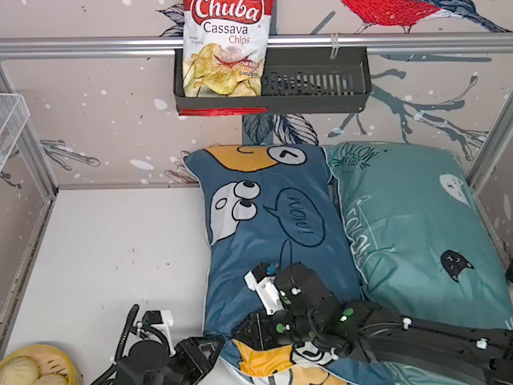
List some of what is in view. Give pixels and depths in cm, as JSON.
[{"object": "black wire shelf basket", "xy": [297, 80], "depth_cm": 108.4}, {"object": "red Chuba chips bag", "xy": [229, 13], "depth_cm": 84.4}]
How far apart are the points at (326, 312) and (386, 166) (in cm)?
55.0
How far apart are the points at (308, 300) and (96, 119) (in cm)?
74.8
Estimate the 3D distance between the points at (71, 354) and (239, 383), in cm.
35.8
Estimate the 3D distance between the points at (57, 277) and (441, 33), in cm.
102.7
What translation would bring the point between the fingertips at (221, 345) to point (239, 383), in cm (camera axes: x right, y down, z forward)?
3.3, 7.7, 2.2
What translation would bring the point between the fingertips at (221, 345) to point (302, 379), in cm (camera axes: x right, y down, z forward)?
15.7, 8.0, 5.0
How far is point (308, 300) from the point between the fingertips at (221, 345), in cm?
23.3
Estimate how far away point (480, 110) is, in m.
1.093
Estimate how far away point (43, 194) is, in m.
1.259
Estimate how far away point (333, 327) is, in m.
0.642
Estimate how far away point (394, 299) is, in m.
0.869
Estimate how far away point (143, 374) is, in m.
0.610
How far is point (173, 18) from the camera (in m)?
0.944
